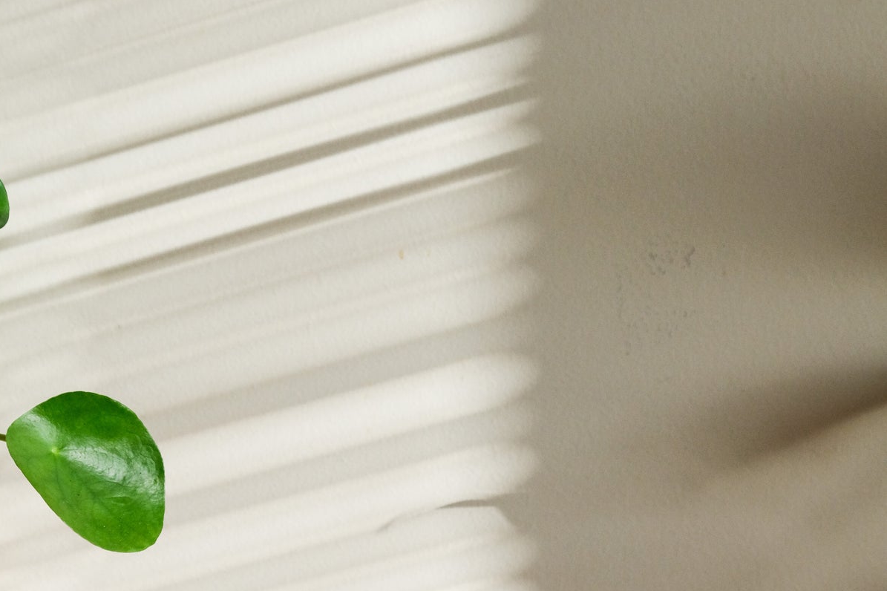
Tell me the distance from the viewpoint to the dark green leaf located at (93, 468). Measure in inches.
Roughly 29.0in from the viewpoint.

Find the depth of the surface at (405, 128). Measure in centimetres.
86.6cm, roughly.

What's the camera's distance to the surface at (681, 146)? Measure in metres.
The depth is 0.859m.

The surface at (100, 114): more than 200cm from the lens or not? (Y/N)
N

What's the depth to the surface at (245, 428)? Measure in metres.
Its depth is about 0.892m.

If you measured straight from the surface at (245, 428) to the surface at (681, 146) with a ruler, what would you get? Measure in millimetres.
Estimated: 247mm.

